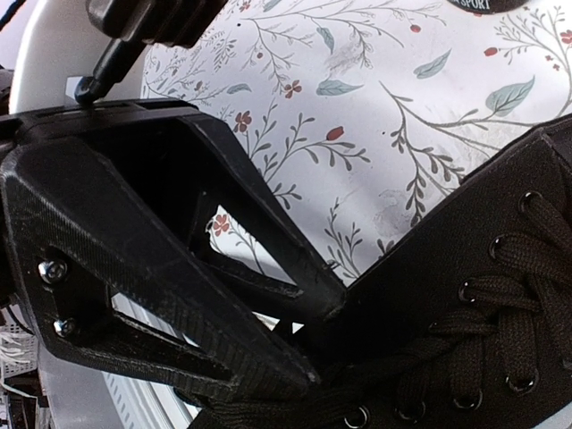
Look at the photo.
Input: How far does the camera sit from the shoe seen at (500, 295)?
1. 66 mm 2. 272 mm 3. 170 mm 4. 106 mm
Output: 1
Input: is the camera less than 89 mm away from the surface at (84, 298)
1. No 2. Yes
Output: 2
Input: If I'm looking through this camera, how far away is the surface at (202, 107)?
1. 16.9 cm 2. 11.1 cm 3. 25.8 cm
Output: 3
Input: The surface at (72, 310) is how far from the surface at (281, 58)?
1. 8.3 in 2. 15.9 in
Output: 1
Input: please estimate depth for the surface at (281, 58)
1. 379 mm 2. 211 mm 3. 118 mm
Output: 2
